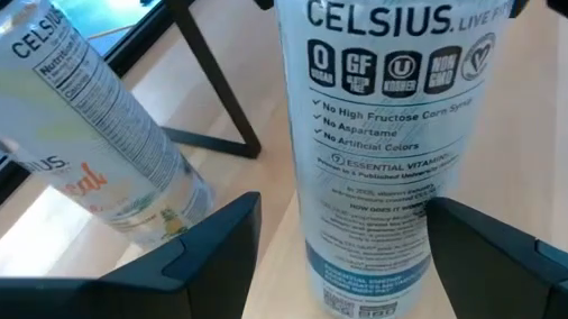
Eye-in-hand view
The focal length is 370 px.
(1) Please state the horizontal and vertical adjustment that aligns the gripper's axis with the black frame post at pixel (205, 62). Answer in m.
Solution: Move the gripper 0.065 m to the left and 0.030 m up.
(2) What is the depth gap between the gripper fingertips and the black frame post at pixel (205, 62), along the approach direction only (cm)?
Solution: 10.1 cm along the approach axis.
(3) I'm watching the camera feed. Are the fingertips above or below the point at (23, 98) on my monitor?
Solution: In the photo, the fingertips are below the point at (23, 98).
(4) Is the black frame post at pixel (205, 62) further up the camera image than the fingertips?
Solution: Yes.
